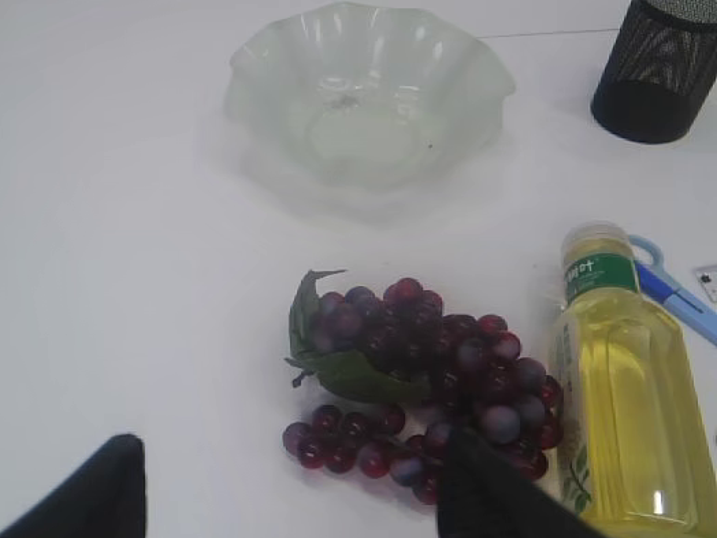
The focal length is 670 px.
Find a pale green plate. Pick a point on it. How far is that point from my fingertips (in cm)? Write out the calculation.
Where the fingertips would meet: at (292, 481), depth ≈ 12.0 cm
Pale green plate: at (368, 80), depth ≈ 58.7 cm
Ahead = object depth − fingertip depth = 58.7 − 12.0 = 46.7 cm
Right of the fingertips ≈ 7.5 cm
Down from the fingertips ≈ -22.6 cm
Distance = √(ahead² + right² + down²) = √(46.7² + 7.5² + (-22.6)²) = 52.4 cm
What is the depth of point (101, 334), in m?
0.452
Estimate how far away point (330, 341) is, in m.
0.366
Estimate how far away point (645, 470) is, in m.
0.315
